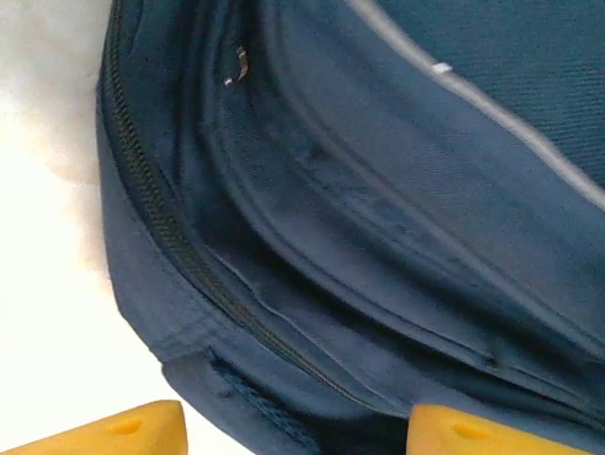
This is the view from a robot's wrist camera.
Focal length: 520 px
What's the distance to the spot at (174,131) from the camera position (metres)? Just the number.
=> 0.170
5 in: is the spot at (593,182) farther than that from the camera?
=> yes
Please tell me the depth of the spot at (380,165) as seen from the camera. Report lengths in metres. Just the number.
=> 0.175
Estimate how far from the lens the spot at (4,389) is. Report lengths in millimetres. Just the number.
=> 177
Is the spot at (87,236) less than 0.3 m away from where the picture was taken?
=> yes
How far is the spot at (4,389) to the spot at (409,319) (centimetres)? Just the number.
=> 14.4
